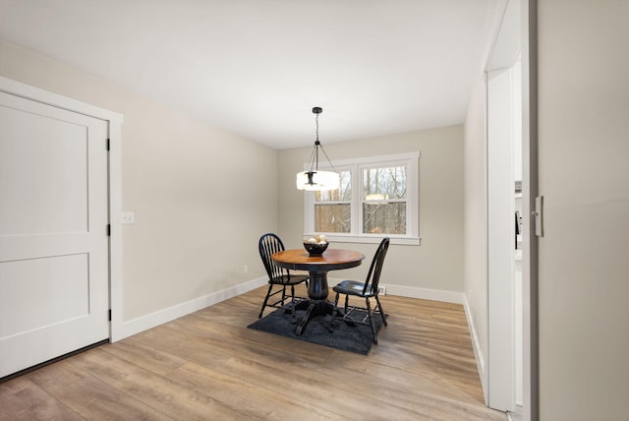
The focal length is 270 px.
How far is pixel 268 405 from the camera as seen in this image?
1.70 meters

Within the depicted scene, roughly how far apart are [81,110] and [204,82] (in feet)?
3.50

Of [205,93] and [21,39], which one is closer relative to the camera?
[21,39]

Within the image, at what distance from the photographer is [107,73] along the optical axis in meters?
2.38

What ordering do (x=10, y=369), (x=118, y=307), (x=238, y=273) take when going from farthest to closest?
(x=238, y=273), (x=118, y=307), (x=10, y=369)

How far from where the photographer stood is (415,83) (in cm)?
254

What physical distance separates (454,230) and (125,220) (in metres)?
3.92

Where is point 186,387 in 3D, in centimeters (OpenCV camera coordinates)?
(-89, 123, 188)

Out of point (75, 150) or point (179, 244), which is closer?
point (75, 150)

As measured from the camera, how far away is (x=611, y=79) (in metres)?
0.52

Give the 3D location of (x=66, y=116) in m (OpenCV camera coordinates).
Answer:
(-2.08, -0.79, 2.26)

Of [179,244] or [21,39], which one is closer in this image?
[21,39]

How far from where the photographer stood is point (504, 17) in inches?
52.3

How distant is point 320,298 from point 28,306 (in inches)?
95.9

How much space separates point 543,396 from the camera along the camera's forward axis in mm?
798

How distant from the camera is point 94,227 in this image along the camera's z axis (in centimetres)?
244

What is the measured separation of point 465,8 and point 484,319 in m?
2.00

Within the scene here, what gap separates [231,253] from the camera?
13.0 feet

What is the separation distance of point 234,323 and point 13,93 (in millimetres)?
2671

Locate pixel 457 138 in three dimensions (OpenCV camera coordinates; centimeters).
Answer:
(195, -99, 368)

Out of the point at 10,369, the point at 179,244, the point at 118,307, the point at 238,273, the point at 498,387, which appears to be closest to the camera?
the point at 498,387

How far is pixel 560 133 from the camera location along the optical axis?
698 mm

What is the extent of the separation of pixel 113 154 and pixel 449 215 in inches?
157
